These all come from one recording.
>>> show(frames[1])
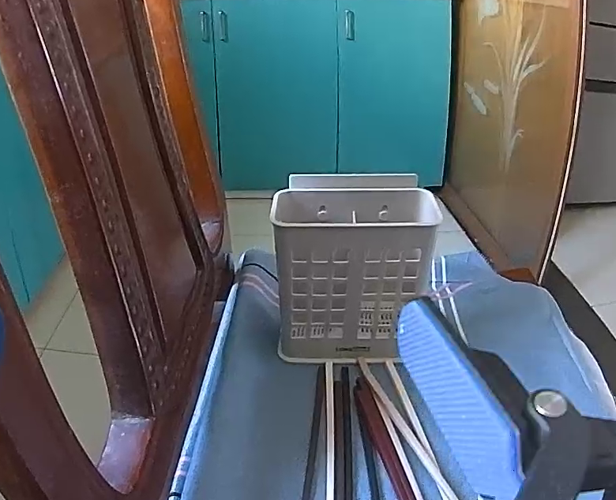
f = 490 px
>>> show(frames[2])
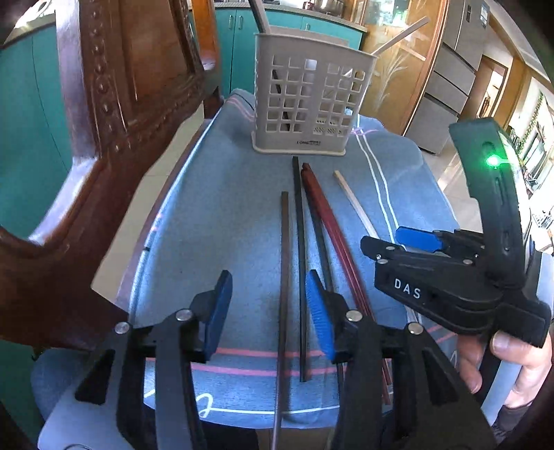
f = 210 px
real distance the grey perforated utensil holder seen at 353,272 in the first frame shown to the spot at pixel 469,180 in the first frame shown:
1.356 m
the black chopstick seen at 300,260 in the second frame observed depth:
0.174 m
